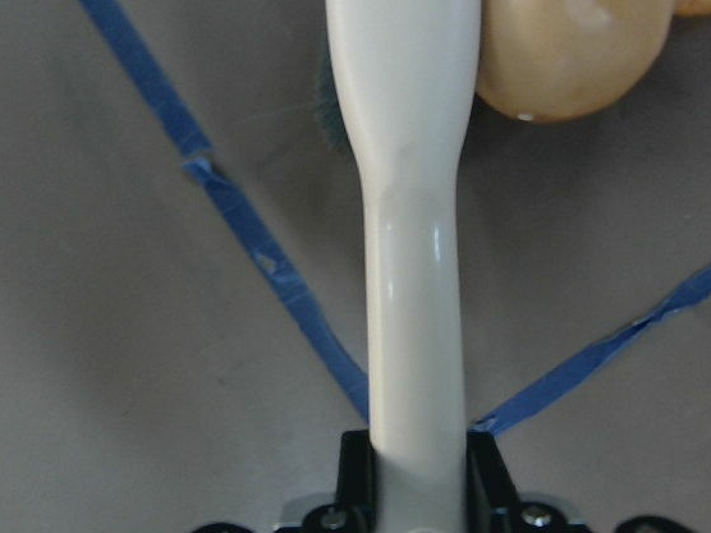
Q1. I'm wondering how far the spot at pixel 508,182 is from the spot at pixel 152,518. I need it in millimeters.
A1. Roughly 167mm.

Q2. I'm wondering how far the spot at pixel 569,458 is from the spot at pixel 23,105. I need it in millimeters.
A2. Roughly 218mm.

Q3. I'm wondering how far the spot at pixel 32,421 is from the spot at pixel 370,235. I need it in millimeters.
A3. Roughly 139mm.

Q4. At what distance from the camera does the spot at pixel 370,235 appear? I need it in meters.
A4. It's 0.148m away.

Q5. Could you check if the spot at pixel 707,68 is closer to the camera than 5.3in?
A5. no

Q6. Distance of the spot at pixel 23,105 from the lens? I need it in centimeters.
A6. 19.0cm, roughly.

